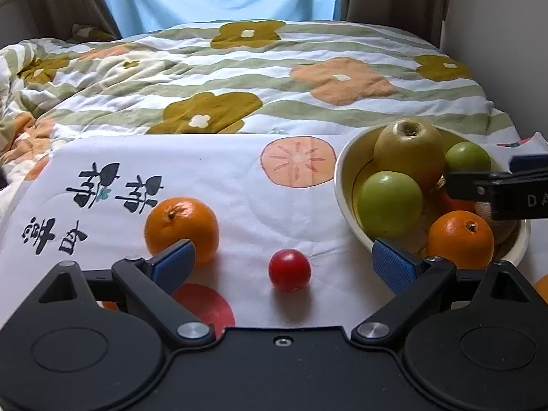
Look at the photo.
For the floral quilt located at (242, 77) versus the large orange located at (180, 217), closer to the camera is the large orange.
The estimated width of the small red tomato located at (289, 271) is 3.1 centimeters.
